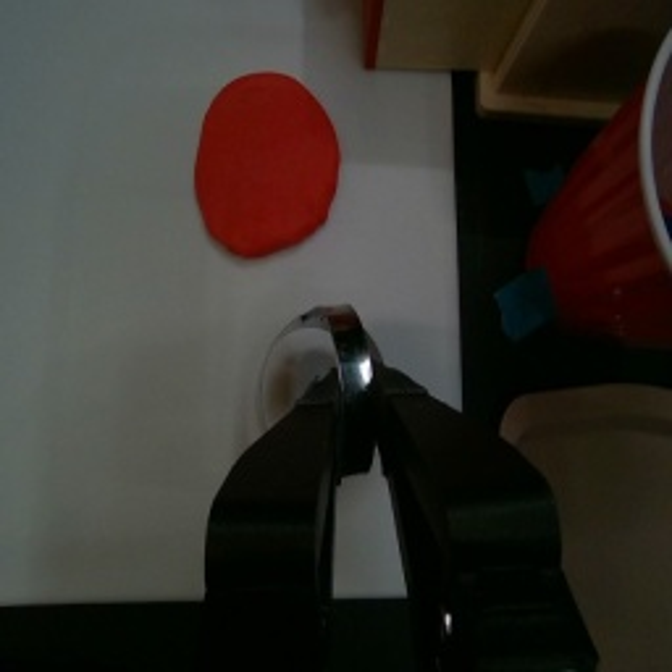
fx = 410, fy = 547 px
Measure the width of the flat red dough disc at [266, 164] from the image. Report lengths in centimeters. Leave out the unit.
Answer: 8.0
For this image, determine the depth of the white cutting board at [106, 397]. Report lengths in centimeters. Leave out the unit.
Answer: 21.9
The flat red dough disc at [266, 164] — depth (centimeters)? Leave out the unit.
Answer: 22.6
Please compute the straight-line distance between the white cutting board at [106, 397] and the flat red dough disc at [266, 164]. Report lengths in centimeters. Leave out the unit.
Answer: 12.8
